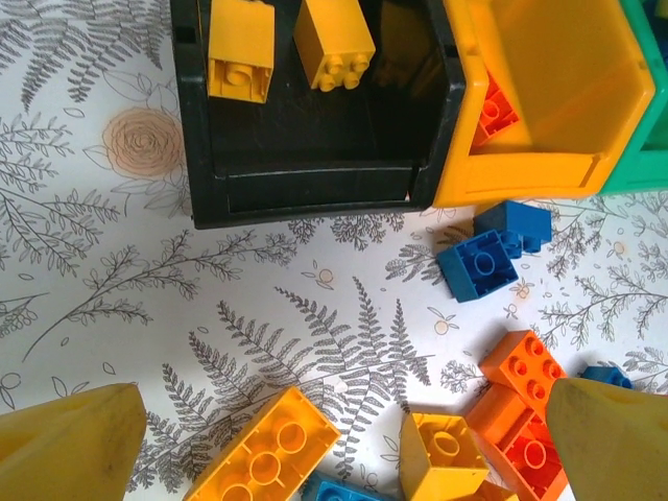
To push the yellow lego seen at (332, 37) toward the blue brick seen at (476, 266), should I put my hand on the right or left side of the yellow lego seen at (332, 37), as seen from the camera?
left
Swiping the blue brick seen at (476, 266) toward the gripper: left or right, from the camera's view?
left
